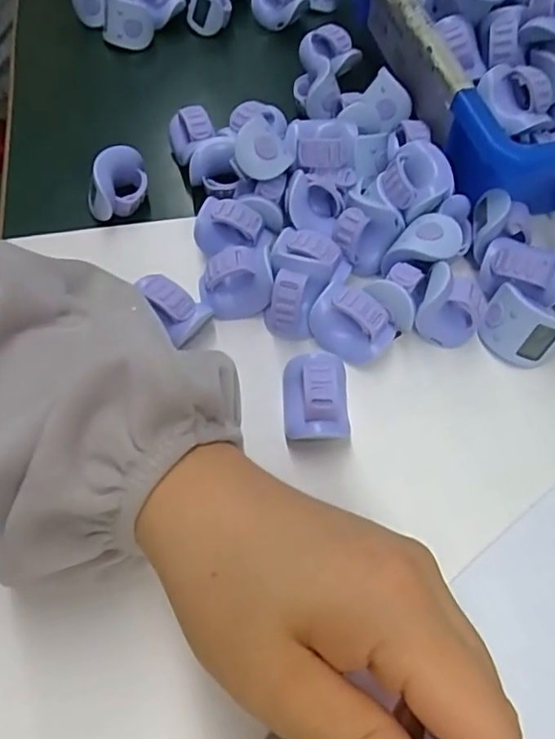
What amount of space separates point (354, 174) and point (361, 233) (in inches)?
1.80

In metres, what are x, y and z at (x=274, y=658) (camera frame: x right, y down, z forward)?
(-0.001, 0.074, 0.147)

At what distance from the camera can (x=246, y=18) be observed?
1.427 ft

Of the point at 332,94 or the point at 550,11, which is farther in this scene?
the point at 332,94

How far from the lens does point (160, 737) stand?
0.213 meters

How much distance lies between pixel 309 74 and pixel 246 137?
115 millimetres

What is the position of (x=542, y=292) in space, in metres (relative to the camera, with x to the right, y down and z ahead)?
(0.134, -0.039, 0.291)

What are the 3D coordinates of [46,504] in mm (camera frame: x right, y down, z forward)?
(-69, 40, 170)

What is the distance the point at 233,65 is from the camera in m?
0.444

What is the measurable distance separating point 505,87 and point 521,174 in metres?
0.053

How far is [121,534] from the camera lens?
0.185 metres

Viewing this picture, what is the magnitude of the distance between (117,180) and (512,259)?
224 millimetres

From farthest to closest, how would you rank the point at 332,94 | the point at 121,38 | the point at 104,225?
1. the point at 121,38
2. the point at 332,94
3. the point at 104,225

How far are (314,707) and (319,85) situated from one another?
34.4 centimetres

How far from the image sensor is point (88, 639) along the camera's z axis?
0.224 metres

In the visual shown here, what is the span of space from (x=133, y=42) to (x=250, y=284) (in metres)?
0.243

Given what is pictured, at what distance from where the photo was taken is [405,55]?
354mm

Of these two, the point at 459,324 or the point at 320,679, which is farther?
the point at 459,324

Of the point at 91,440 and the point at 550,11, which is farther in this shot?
the point at 550,11

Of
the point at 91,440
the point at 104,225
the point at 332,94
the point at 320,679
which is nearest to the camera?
the point at 320,679

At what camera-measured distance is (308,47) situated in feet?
1.309

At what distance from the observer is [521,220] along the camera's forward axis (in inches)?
11.77

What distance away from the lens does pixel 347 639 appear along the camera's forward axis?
143mm
